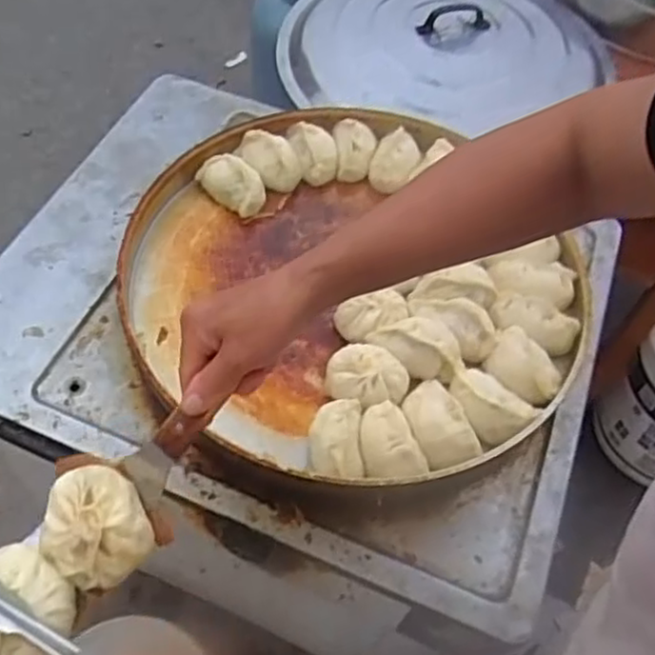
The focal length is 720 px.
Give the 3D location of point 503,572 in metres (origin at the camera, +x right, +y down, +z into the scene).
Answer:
(0.178, 0.249, 0.748)

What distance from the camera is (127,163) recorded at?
1.042 m

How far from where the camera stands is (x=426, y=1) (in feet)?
3.966

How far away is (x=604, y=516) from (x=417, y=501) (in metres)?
0.301

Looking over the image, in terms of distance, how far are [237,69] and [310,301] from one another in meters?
1.897

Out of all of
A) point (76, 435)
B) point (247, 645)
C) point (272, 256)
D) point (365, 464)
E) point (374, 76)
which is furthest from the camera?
point (247, 645)

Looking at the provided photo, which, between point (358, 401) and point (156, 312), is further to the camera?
point (156, 312)

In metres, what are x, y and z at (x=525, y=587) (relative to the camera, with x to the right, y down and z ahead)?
(0.199, 0.262, 0.740)

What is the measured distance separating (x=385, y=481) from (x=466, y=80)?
2.779ft

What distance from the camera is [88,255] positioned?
0.954 metres

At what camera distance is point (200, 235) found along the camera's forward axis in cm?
92.6

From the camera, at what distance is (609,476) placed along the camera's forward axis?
37.67 inches

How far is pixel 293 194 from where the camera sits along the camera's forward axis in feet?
3.185

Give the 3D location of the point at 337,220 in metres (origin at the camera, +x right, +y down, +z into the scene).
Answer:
(0.013, -0.144, 0.961)

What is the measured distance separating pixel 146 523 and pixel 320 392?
0.320 metres

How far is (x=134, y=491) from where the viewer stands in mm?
534

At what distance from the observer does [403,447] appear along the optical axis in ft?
2.393

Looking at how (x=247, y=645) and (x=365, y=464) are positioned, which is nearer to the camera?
(x=365, y=464)

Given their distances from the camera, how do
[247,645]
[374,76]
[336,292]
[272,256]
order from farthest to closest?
[247,645] > [374,76] > [272,256] > [336,292]

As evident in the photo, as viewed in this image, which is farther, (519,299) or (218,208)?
(218,208)

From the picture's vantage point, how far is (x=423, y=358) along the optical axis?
0.808m

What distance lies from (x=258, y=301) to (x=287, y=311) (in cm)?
2.3

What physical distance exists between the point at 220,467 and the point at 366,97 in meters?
0.723
